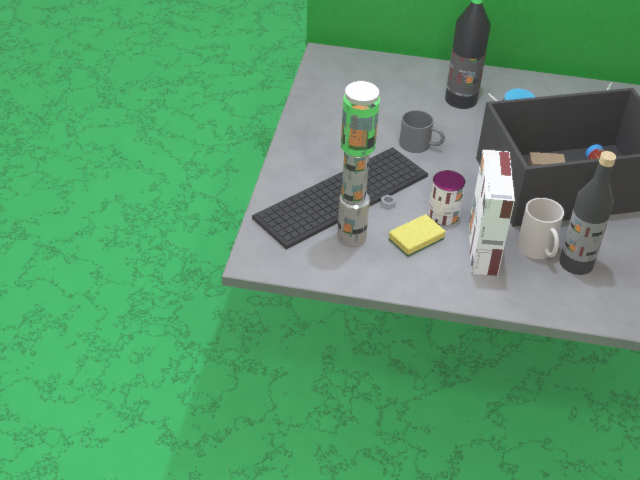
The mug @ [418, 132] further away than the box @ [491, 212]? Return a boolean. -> True
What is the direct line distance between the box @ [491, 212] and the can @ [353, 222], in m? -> It comes to 0.30 meters.
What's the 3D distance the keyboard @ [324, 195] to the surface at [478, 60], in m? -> It's about 0.57 meters.
